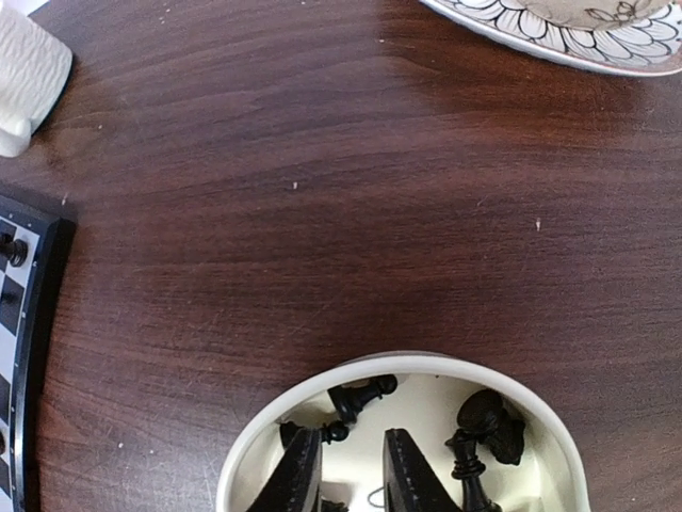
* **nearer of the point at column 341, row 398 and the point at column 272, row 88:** The point at column 341, row 398
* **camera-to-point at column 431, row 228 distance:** 15 centimeters
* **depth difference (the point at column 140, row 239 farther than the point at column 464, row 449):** 6 centimeters
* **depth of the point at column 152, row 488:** 14 centimeters
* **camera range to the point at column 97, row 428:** 15 centimeters
